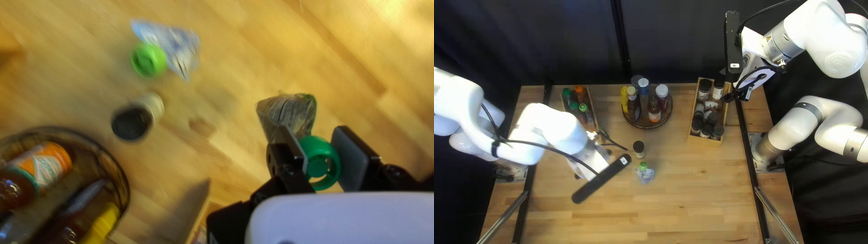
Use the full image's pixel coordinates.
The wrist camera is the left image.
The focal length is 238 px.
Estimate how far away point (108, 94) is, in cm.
38.6
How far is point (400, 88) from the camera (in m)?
0.365
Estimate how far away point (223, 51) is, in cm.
35.5
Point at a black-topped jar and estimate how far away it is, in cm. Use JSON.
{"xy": [131, 122], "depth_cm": 28.5}
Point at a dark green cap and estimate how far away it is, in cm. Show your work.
Location: (312, 145)
Opposite edges: (315, 136), (327, 188)
Apparent span = sqrt((327 - 315)^2 + (188 - 136)^2) = 53 px
Real span ≈ 3.4 cm
Depth = focal length * real span / apparent span = 238 * 3.4 / 53 = 15.3 cm
